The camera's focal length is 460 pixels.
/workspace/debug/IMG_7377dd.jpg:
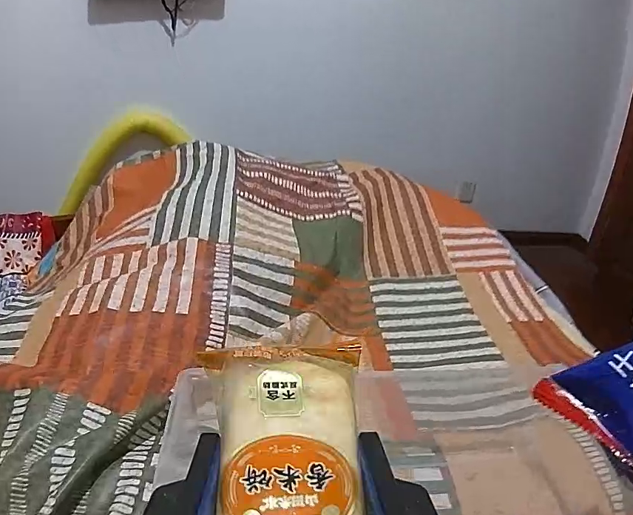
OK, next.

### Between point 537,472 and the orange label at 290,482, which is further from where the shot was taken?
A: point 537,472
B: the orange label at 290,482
A: point 537,472

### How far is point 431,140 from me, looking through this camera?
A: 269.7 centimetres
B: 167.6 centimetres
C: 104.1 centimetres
B: 167.6 centimetres

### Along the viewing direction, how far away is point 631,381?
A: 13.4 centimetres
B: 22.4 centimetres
A: 13.4 centimetres

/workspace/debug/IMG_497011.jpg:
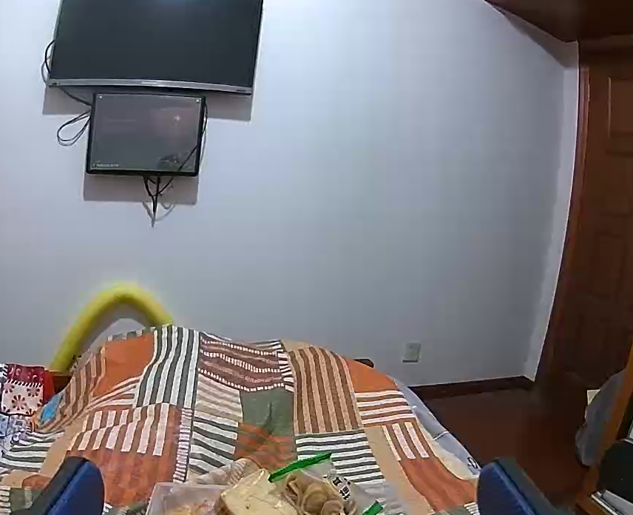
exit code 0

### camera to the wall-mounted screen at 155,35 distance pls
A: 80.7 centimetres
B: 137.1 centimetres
B: 137.1 centimetres

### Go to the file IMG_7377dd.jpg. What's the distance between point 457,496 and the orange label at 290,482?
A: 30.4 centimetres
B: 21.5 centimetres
B: 21.5 centimetres

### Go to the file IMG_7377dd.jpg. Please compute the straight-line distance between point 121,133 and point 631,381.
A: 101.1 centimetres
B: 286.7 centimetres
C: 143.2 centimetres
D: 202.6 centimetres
C: 143.2 centimetres

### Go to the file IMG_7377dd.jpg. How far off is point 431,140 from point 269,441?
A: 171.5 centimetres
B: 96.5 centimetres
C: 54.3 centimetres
A: 171.5 centimetres

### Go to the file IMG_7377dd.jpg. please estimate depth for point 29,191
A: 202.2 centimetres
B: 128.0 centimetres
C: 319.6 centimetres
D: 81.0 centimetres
B: 128.0 centimetres

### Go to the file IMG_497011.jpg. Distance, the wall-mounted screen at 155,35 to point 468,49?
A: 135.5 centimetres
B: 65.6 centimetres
A: 135.5 centimetres

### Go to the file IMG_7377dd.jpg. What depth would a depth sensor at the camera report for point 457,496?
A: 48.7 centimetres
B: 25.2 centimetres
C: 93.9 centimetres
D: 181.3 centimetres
B: 25.2 centimetres

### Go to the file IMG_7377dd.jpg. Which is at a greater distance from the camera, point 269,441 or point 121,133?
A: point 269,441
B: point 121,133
B: point 121,133

